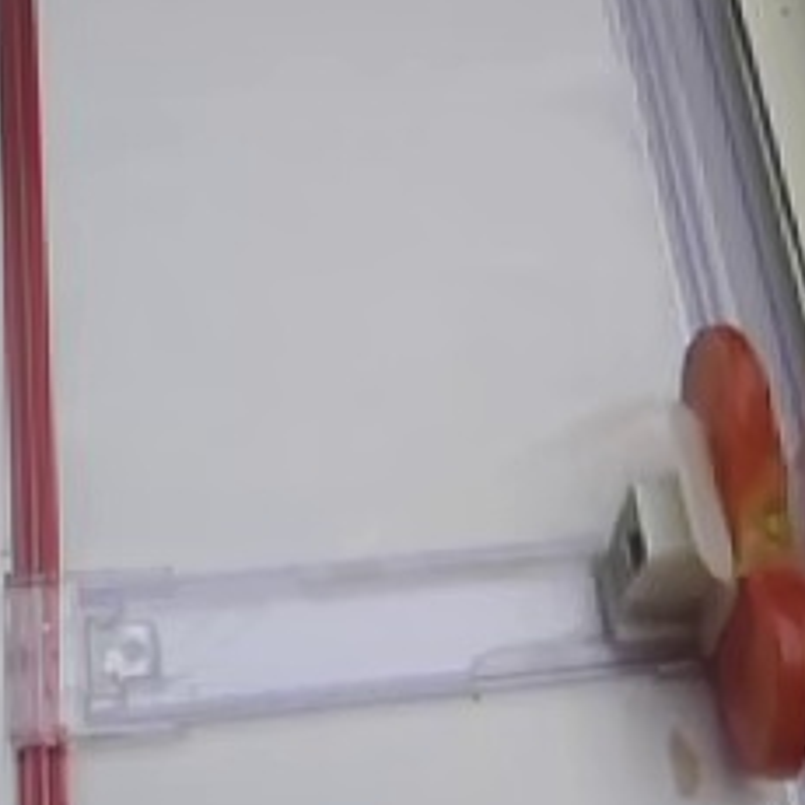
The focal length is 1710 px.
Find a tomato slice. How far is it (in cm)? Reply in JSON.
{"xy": [768, 642], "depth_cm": 32.8}
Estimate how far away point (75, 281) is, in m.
0.42
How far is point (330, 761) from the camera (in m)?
0.37
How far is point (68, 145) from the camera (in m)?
0.44
